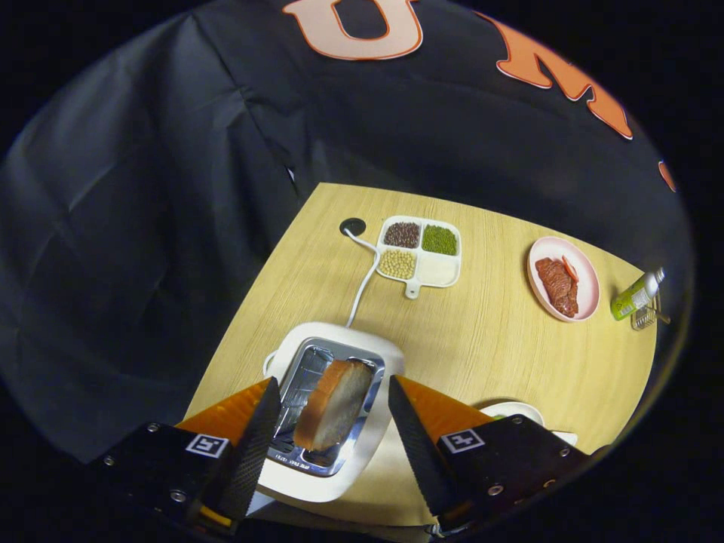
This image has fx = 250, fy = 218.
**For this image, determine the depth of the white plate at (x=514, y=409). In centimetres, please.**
25.6

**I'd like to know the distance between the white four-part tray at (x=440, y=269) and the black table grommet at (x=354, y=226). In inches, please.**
8.3

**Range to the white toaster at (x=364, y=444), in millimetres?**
157

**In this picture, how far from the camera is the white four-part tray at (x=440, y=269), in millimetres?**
422

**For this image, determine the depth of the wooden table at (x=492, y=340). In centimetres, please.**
35.4

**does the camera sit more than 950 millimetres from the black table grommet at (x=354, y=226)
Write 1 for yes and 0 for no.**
0

